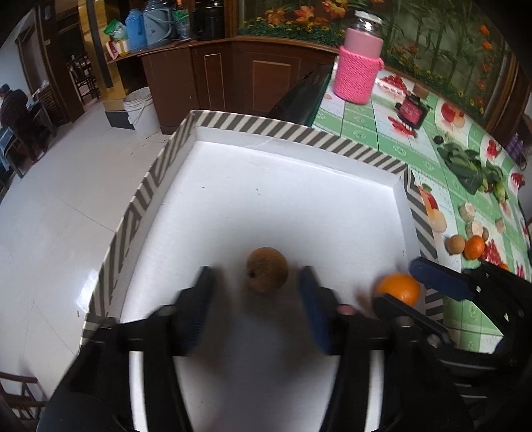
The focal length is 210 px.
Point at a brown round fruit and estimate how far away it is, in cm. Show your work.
Position in the image: (266, 266)
Endpoints: (267, 247), (267, 292)
Apparent size = 292 - 247 = 45 px
True size ≈ 2.7 cm
Distance = focal length × true size / apparent size = 210 × 2.7 / 45 = 12.6 cm
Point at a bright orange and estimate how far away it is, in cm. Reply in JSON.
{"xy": [399, 285], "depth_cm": 10.5}
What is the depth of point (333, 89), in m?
0.32
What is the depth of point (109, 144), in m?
1.43
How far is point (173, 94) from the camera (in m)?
1.12
